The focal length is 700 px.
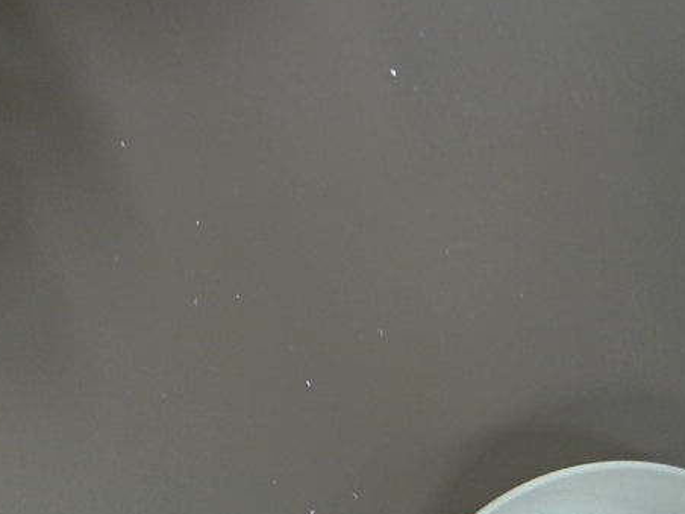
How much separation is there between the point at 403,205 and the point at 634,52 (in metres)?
0.123

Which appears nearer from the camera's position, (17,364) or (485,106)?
(17,364)

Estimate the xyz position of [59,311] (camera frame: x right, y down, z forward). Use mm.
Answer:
(-118, 23, 290)

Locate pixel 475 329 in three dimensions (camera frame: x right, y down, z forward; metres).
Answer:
(0.058, 0.032, 0.309)

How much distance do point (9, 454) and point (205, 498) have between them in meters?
0.083

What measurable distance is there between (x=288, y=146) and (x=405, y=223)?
60 millimetres

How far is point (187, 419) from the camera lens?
0.295m

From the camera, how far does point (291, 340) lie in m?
0.300

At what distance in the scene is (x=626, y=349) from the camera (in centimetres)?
31.7

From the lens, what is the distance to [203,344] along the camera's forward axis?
11.66 inches

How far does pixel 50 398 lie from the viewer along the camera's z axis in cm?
28.9

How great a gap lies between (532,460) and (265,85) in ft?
0.656

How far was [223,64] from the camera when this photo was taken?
0.297 metres

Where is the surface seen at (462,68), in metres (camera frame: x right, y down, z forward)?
(0.052, -0.081, 0.309)

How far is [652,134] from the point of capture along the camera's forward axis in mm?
318

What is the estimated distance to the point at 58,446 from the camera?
0.290 m

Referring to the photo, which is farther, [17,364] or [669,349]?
[669,349]

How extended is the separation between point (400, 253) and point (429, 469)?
9.5 cm

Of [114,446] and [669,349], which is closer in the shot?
[114,446]

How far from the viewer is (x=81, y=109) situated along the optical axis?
0.291m

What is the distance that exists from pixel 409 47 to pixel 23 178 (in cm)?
17.2
